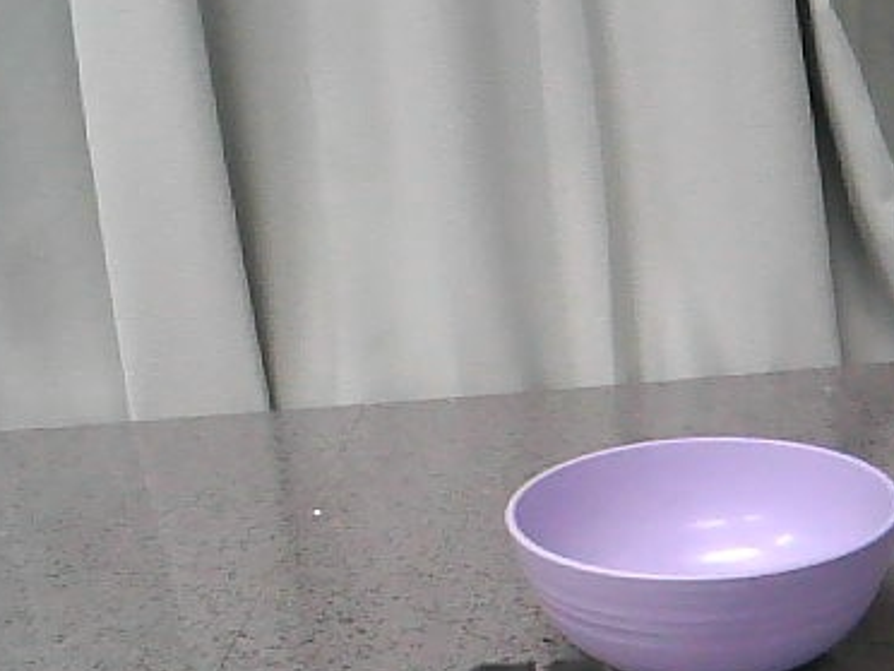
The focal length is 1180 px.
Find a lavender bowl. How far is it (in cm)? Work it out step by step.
Pixel: (690, 592)
Edges: (522, 561), (887, 561)
Size in the image = 887 − 522 = 365 px
Actual size ≈ 11.4 cm
Distance from the camera = focal length × actual size ÷ size in the image = 1180 × 11.4 ÷ 365 = 36.9 cm
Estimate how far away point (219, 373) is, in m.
0.780
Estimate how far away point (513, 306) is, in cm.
77.7
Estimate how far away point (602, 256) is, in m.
0.771
